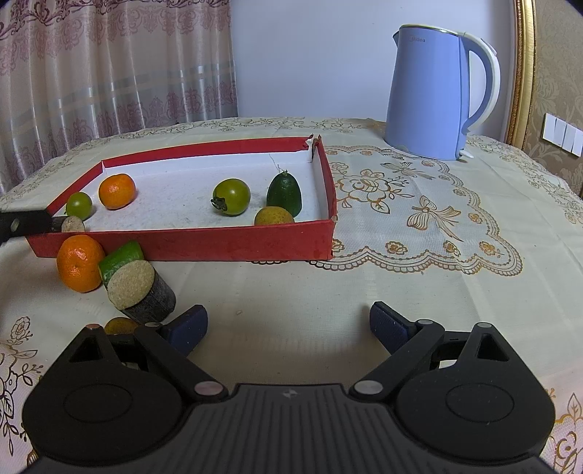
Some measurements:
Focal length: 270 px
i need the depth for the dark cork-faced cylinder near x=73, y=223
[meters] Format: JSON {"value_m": 0.199}
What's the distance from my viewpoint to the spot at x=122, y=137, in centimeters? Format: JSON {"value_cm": 58.4}
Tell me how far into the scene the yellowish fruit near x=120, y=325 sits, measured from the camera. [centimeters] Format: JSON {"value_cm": 12.0}
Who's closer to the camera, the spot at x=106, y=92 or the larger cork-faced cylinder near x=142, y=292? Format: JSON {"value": "larger cork-faced cylinder near x=142, y=292"}
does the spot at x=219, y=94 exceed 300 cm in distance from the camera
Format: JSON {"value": false}
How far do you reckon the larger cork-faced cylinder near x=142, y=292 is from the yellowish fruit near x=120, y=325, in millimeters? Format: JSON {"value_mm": 23}
